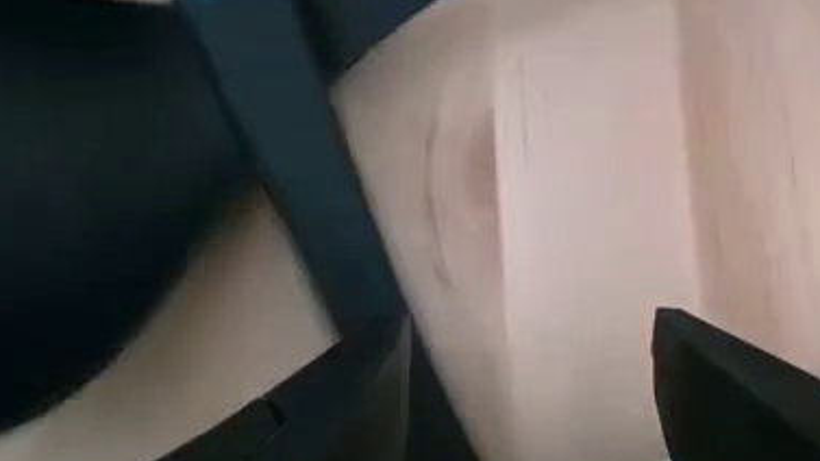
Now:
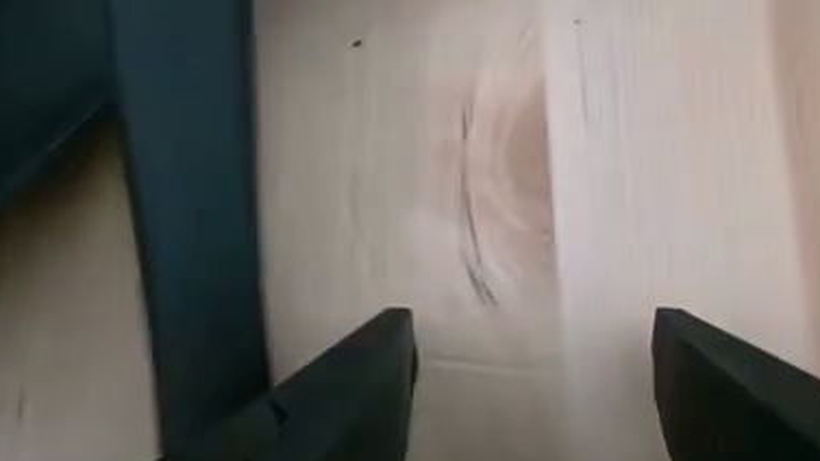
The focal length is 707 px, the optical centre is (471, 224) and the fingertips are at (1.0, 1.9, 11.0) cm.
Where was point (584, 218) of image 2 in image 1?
[523, 219]
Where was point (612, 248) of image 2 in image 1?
[546, 242]
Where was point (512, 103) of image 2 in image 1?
[466, 129]
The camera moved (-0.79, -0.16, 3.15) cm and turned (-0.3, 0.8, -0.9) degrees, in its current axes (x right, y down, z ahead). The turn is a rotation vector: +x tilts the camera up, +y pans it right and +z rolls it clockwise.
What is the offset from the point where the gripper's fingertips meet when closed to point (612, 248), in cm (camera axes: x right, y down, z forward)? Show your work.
Same point in image 1: (546, 242)
Lens distortion: small
Without the rotation = (546, 242) rotated by (0.3, -0.8, 0.9) degrees = (536, 239)
Shift in x = 536 − 612 = -76 px
Pixels from centre = 536 − 471 = 65 px
Depth = (focal length × move right − pixels from centre × move ahead) ÷ shift = (707 × (-0.79) − 65 × 3.15) ÷ (-76) = (-558.53 − 204.75) ÷ (-76) = -763.28 ÷ (-76) = 10.0 cm
Right of the camera = (x − centre x) × depth ÷ focal length = (612 − 471) × 10.0 ÷ 707 = 2.0 cm
Down from the camera = (y − centre y) × depth ÷ focal length = (248 − 224) × 10.0 ÷ 707 = 0.3 cm
Offset = (right, down, depth) − fingertips = (2.0, 0.3, 10.0) − (1.0, 1.9, 11.0) = (1.0, -1.6, -1.0) cm
Between the fingers? maybe
